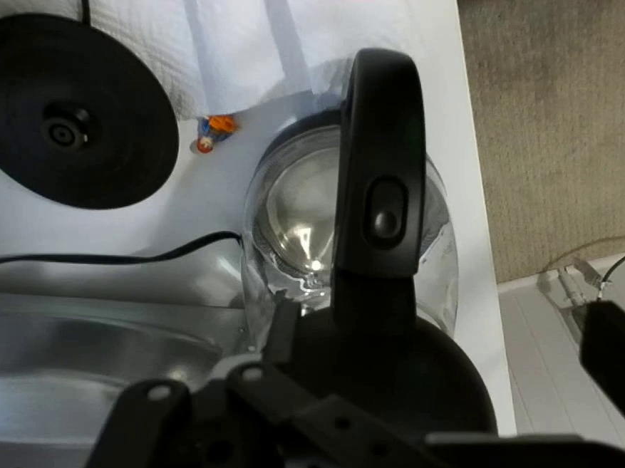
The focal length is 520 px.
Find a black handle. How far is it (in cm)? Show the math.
Pixel: (383, 129)
Edge pixels: (338, 187), (424, 192)
Apparent size = sqrt((424 - 338)^2 + (192 - 187)^2) = 86 px
Actual size: about 4.0 cm
Distance from the camera = focal length * actual size / apparent size = 520 * 4.0 / 86 = 24.2 cm
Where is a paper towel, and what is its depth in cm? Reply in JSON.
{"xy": [234, 54], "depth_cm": 33.0}
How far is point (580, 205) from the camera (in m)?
1.38
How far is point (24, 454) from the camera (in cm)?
34.1
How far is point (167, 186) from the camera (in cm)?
41.3
